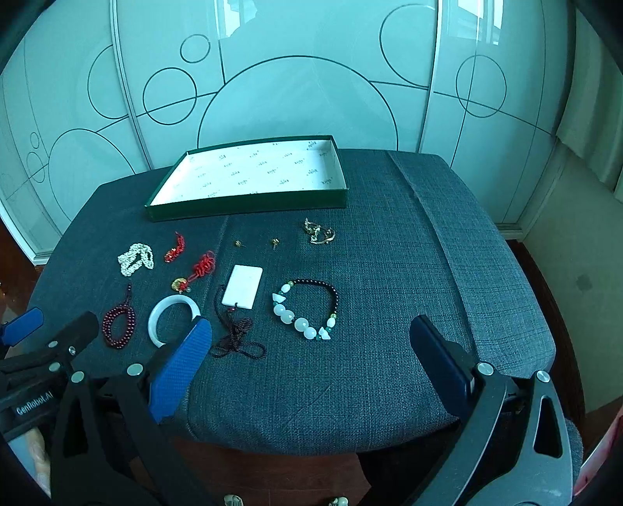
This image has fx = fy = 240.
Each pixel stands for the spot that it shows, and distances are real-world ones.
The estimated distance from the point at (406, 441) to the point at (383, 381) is 0.064 meters.
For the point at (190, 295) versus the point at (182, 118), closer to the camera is the point at (190, 295).
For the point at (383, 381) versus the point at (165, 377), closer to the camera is the point at (165, 377).
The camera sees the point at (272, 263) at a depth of 0.274 meters.
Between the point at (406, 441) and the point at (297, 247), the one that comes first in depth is the point at (406, 441).
